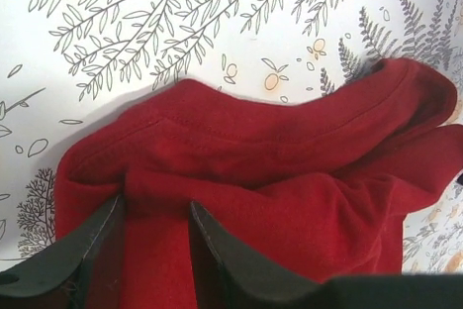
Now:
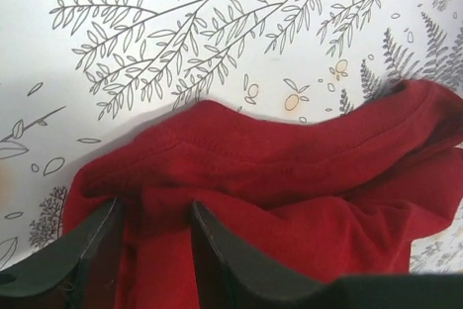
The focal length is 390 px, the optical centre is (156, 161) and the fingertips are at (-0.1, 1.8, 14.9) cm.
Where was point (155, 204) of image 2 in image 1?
[140, 183]
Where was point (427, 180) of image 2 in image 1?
[414, 158]
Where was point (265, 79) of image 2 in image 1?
[243, 59]
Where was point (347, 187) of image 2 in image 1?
[334, 166]
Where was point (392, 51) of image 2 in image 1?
[369, 29]
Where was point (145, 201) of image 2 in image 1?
[131, 180]
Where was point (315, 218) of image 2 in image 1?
[302, 195]
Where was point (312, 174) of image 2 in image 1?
[297, 154]
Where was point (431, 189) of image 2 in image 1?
[418, 166]
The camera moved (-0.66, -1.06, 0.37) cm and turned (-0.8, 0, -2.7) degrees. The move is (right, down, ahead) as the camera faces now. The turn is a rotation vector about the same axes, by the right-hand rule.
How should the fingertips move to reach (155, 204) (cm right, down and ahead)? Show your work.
In image 1: (140, 183)
Lens distortion: small
Corrected for the turn = (140, 183) rotated by (0.8, 0, 2.7) degrees = (139, 177)
Parallax in y = 177 - 204 = -27 px
Pixels from centre = 177 - 161 = 16 px
Depth = (focal length × move down - pixels from centre × move ahead) / parallax = (390 × (-1.06) - 16 × 0.37) / (-27) = (-413.4 - 5.92) / (-27) = -419.32 / (-27) = 15.5 cm
Right of the camera = (x - centre x) × depth / focal length = (155 - 156) × 15.5 / 390 = 0.0 cm
Down from the camera = (y - centre y) × depth / focal length = (204 - 161) × 15.5 / 390 = 1.7 cm
From the fingertips = (right, down, depth) - fingertips = (0.0, 1.7, 15.5) - (-0.1, 1.8, 14.9) = (0.1, -0.1, 0.6) cm
Between the fingers? yes
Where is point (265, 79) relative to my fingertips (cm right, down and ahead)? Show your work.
In image 1: (243, 59)
Lens distortion: small
Corrected for the turn = (243, 59) rotated by (0.8, 0, 2.7) degrees = (248, 57)
Parallax in y = 57 - 79 = -22 px
Pixels from centre = 57 - 161 = -104 px
Depth = (focal length × move down - pixels from centre × move ahead) / parallax = (390 × (-1.06) - (-104) × 0.37) / (-22) = (-413.4 - (-38.48)) / (-22) = -374.92 / (-22) = 17.0 cm
Right of the camera = (x - centre x) × depth / focal length = (265 - 156) × 17.0 / 390 = 4.8 cm
Down from the camera = (y - centre y) × depth / focal length = (79 - 161) × 17.0 / 390 = -3.6 cm
From the fingertips = (right, down, depth) - fingertips = (4.8, -3.6, 17.0) - (-0.1, 1.8, 14.9) = (4.9, -5.4, 2.1) cm
Between the fingers? no
